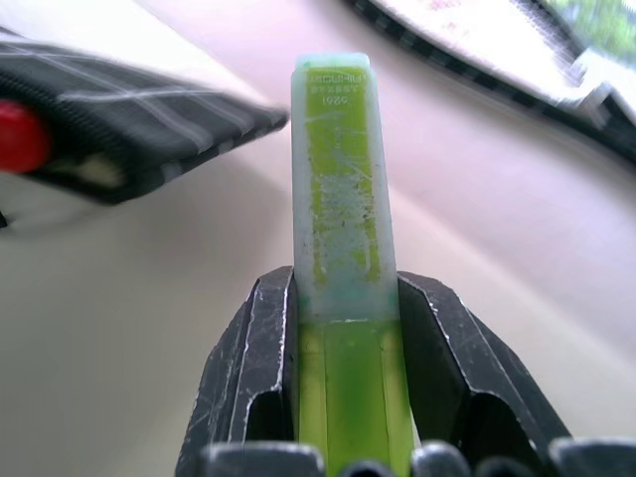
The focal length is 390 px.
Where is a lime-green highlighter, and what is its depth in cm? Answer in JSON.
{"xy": [354, 395], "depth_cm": 8.0}
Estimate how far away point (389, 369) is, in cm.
8.1
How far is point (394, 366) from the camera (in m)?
0.082
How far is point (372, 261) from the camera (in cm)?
8.8
